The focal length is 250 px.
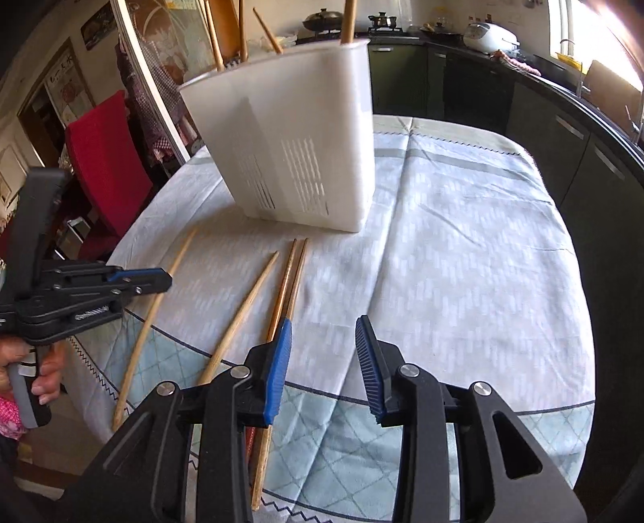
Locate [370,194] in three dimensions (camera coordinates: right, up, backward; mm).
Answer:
(46, 65, -219)

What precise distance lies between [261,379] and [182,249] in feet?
0.751

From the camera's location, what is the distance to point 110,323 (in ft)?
0.686

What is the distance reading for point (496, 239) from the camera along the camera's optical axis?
0.620ft

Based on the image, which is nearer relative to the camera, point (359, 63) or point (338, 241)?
point (359, 63)

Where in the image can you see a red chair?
(105, 160)

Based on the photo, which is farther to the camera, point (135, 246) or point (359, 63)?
point (135, 246)

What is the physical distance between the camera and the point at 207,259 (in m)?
0.235

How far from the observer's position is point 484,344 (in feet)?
0.469

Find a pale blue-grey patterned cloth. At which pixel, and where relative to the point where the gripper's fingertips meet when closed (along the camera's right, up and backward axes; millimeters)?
(462, 250), offset (123, 50, -61)

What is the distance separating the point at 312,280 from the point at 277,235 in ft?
0.213

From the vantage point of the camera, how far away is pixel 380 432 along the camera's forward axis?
0.413 ft

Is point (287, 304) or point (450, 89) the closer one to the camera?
point (287, 304)

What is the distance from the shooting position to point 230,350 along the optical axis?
6.92 inches

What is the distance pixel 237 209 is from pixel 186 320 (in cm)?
13.9

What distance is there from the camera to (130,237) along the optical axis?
29.8 cm

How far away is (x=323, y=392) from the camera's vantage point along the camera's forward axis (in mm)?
148

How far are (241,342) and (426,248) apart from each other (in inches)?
6.64

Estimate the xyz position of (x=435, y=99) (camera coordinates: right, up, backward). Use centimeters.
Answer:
(74.6, 107.6, -121.3)
